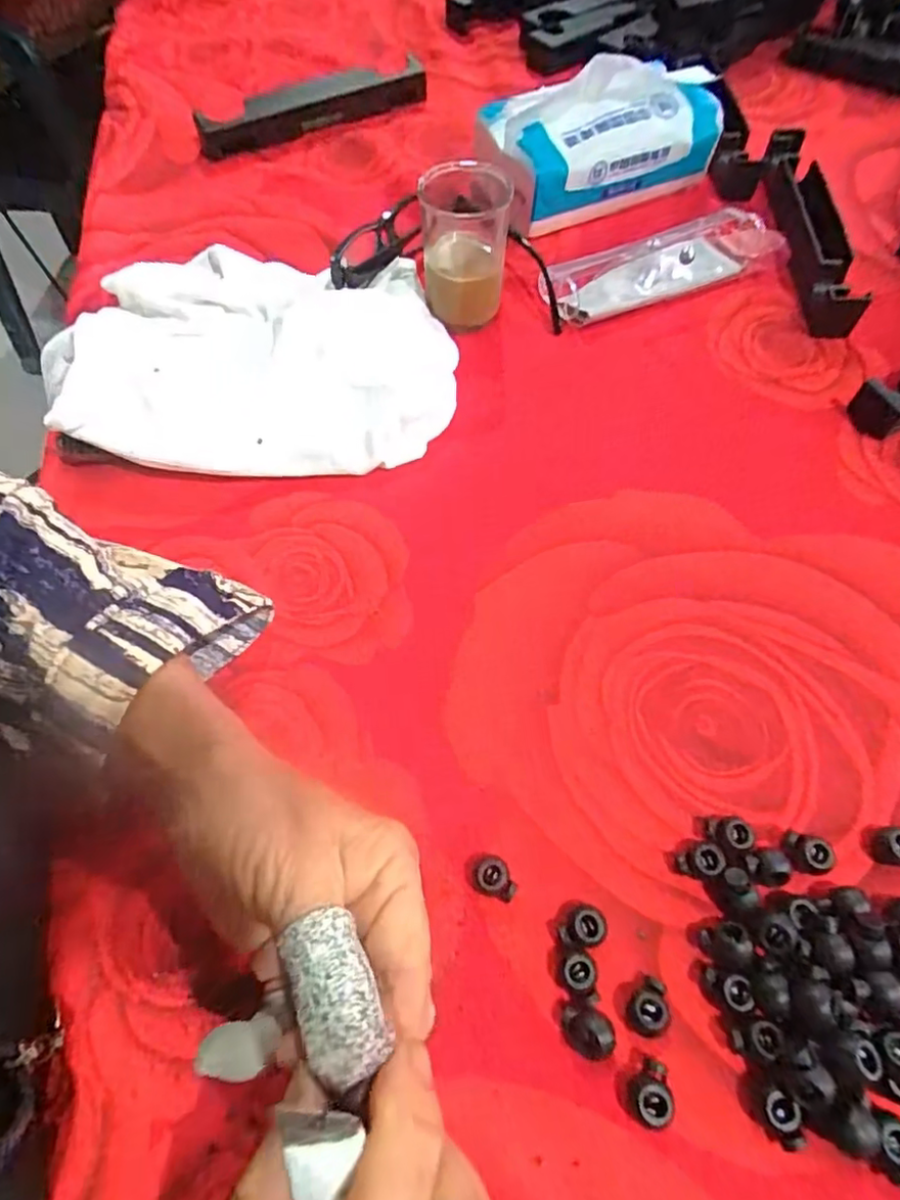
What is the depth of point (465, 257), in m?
0.35
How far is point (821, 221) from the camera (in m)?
0.41
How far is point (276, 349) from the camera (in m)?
0.35
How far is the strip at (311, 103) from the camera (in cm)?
51.2
